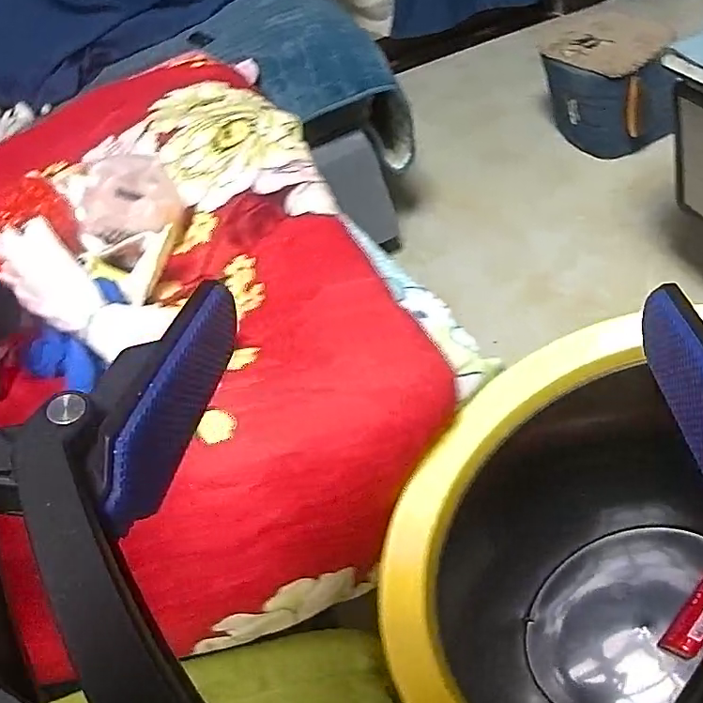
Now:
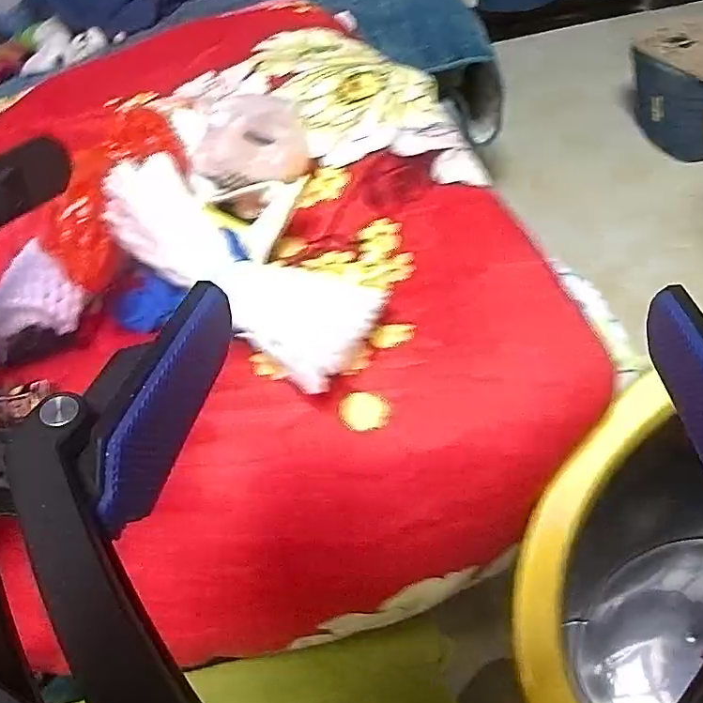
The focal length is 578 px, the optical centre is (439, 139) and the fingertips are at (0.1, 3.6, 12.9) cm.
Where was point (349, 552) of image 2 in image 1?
[219, 555]
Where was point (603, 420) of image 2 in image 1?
[452, 421]
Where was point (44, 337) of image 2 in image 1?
out of view
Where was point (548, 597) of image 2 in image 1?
[415, 594]
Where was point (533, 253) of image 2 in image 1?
[369, 270]
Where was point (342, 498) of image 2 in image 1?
[204, 506]
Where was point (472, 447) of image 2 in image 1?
[311, 453]
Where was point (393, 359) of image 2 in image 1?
[239, 379]
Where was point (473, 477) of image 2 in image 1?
[315, 481]
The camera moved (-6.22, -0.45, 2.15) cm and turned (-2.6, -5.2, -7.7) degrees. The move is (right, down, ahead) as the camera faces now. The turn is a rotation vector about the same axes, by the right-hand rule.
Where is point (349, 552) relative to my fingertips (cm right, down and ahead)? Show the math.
Same point in image 1: (219, 555)
Lens distortion: too large to triangulate
Estimated depth ≈ 17.4 cm
Right of the camera ≈ -3.4 cm
Down from the camera ≈ 15.5 cm
Offset = (right, down, depth) - fingertips = (-3.4, 15.5, 17.4) - (0.1, 3.6, 12.9) = (-3.5, 11.9, 4.5) cm
Would the fingertips close on that exact spot? no
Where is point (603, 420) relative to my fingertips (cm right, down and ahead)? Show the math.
Same point in image 1: (452, 421)
Lens distortion: too large to triangulate
Estimated depth ≈ 22.5 cm
Right of the camera ≈ 7.2 cm
Down from the camera ≈ 12.4 cm
Offset = (right, down, depth) - fingertips = (7.2, 12.4, 22.5) - (0.1, 3.6, 12.9) = (7.1, 8.8, 9.6) cm
Would the fingertips close on that exact spot? no
